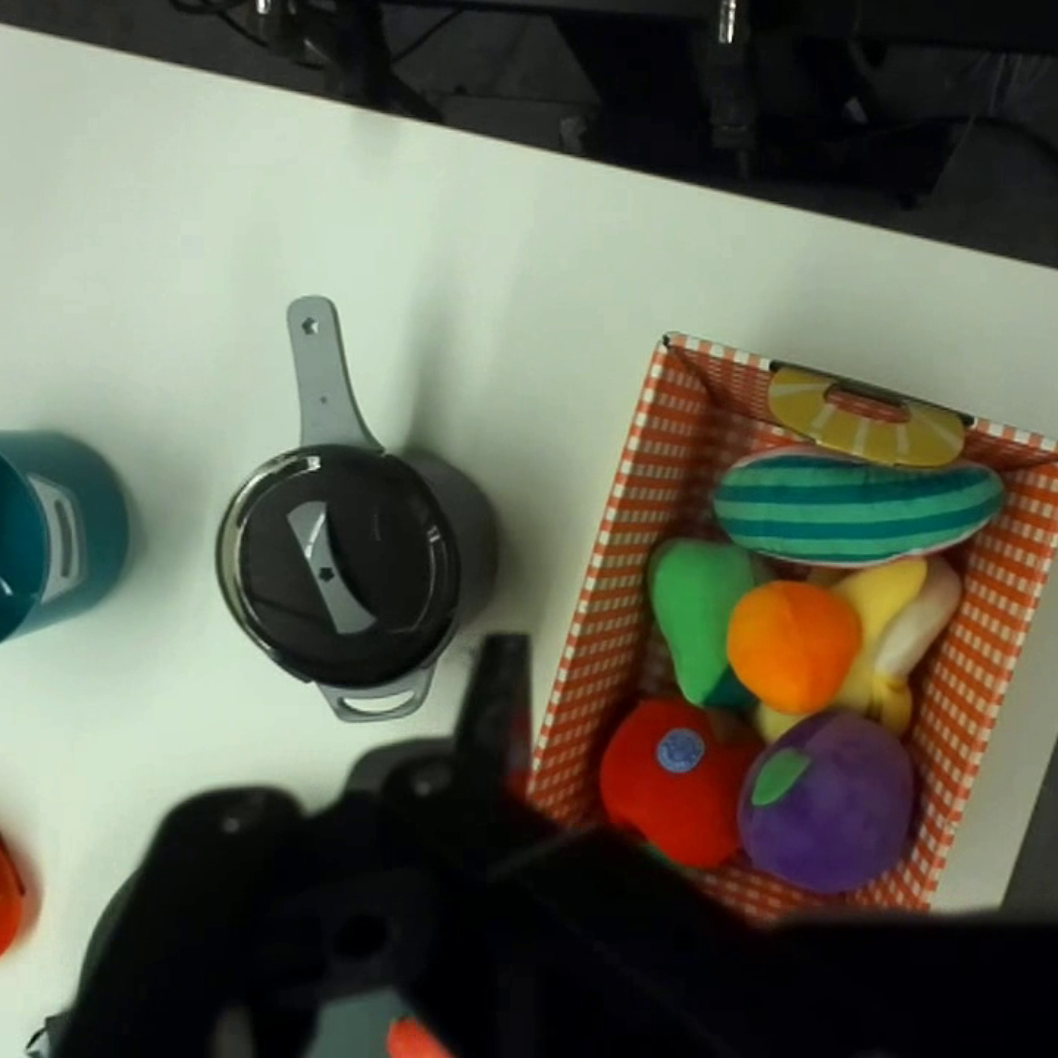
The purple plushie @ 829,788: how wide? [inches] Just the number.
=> 2.8
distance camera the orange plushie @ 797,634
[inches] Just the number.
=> 17.8
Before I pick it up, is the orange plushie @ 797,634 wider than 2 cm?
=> Yep.
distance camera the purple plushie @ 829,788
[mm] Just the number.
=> 439
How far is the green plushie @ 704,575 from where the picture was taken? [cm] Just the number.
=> 49.2
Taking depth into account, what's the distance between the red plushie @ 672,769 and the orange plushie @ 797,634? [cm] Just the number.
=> 9.3
